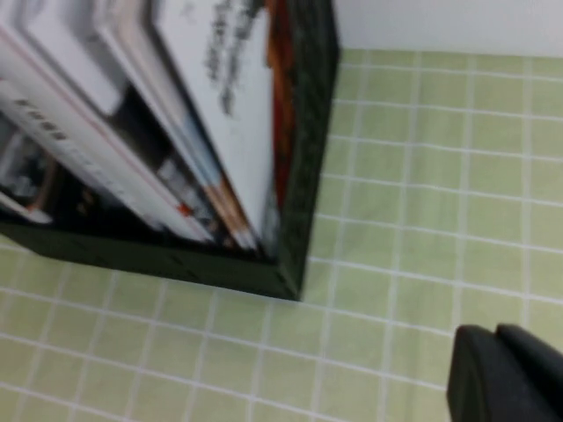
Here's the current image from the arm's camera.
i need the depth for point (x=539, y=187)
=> The camera is 0.458 meters from point (x=539, y=187).
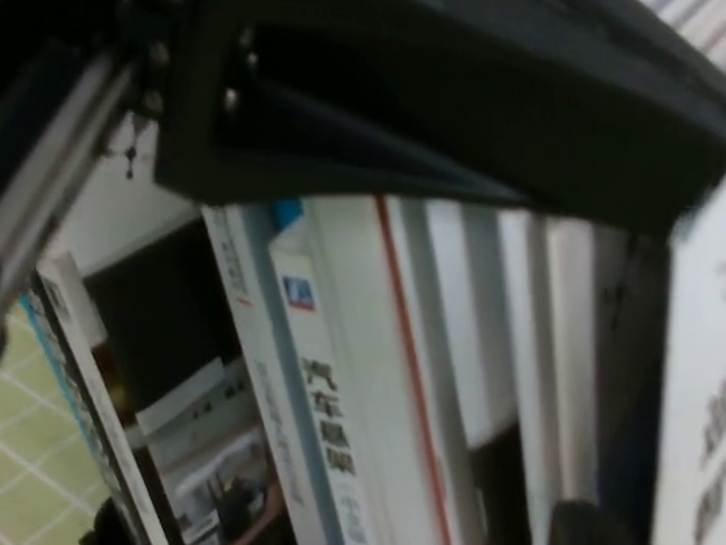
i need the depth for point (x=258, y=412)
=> The camera is 0.321 meters from point (x=258, y=412).
